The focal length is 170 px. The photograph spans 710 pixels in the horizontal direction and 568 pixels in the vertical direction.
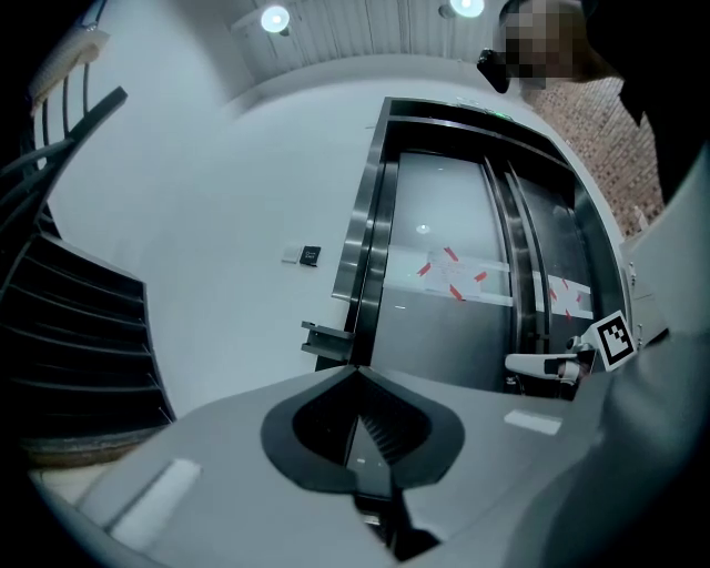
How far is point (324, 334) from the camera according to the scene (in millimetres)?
577

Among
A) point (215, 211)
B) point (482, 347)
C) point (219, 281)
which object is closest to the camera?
point (482, 347)

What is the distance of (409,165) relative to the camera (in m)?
1.07

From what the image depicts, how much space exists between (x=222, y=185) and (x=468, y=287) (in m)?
1.94

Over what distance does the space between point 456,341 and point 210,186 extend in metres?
2.21

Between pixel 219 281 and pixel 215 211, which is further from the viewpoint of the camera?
pixel 215 211

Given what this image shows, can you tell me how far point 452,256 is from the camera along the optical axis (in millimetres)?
825

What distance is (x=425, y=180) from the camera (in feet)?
3.31

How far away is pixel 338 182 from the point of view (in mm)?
856

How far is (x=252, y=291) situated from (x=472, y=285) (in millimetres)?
1099

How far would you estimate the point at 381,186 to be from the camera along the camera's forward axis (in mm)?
979

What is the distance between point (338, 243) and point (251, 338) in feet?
1.93

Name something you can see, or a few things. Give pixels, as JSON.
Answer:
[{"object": "holder shelf", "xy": [325, 337]}]

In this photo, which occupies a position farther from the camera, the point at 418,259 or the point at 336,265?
the point at 418,259

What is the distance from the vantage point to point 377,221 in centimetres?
94.6

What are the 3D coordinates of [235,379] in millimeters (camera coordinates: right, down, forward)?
(-554, 449, 618)

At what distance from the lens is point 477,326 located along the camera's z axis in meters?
0.70

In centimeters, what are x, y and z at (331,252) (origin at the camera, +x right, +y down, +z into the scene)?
(-10.7, -13.7, 72.9)
